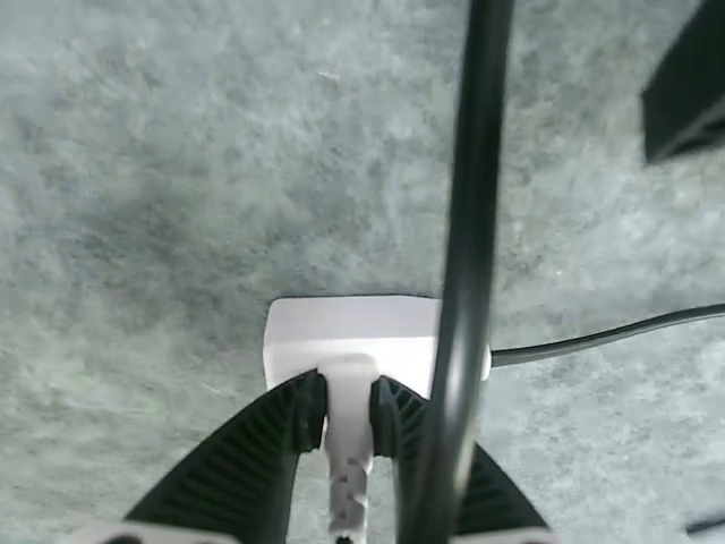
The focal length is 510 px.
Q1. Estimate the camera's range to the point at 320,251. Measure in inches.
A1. around 4.2 inches

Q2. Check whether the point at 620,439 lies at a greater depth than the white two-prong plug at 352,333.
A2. yes

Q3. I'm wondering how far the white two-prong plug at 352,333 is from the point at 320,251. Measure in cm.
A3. around 1.9 centimetres

